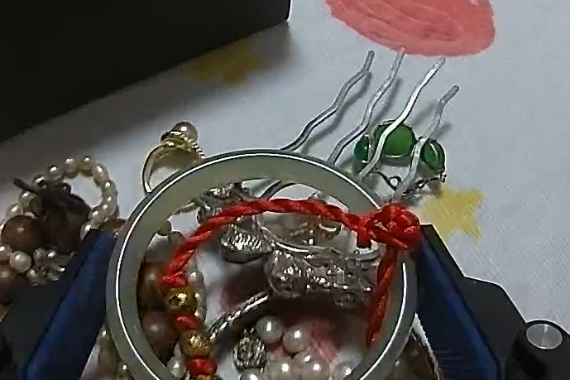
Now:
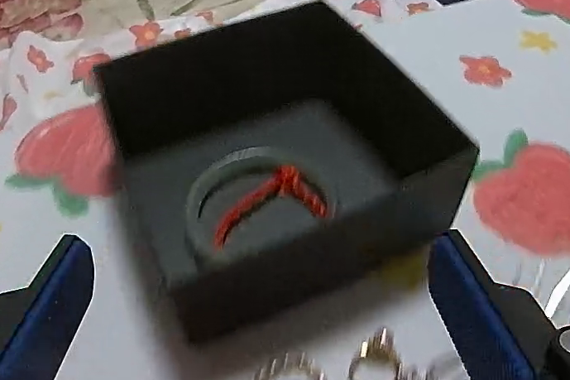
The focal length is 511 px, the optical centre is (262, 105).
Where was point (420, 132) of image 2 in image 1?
out of view
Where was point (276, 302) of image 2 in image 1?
[56, 87]
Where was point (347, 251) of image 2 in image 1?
[132, 16]
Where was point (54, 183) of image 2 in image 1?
out of view
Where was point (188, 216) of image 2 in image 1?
out of view
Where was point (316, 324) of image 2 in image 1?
[112, 121]
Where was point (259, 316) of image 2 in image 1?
[42, 109]
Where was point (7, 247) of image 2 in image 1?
out of view
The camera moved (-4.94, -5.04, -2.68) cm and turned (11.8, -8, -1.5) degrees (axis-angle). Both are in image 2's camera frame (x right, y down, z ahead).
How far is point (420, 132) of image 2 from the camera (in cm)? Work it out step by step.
Same point in image 1: out of view, so can't triangulate
Depth by eye ≈ 21.7 cm
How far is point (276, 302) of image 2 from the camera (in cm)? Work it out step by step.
Same point in image 1: (56, 87)
Lens distortion: too large to triangulate
Depth by eye ≈ 18.6 cm
